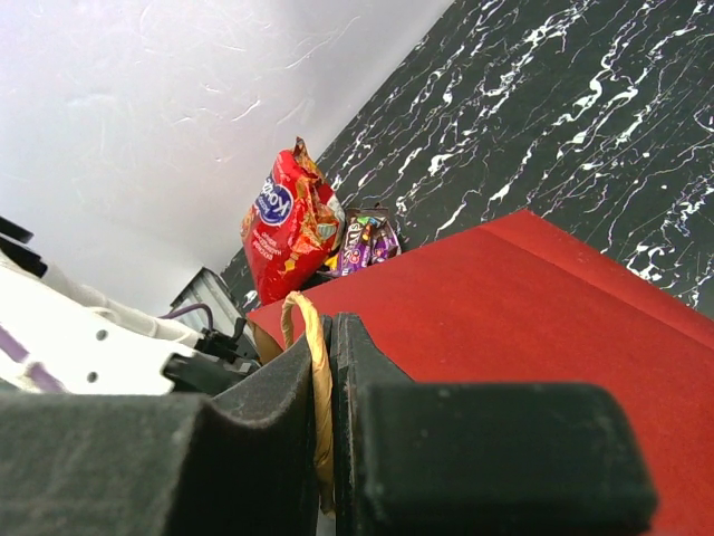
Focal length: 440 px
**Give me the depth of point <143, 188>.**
The scene depth at point <143, 188> is 70.1 cm.

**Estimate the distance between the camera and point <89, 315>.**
The image puts point <89, 315> at a depth of 23.6 cm.

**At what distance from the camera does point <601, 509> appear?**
Relative to the camera, point <601, 509> sits at a depth of 3.6 cm.

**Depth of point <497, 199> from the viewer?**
Point <497, 199> is at a depth of 54.1 cm.

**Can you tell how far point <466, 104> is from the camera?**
Along the camera's viewing axis, point <466, 104> is 66.3 cm out.

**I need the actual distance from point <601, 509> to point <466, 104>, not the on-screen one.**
Between point <601, 509> and point <466, 104>, the distance is 69.9 cm.

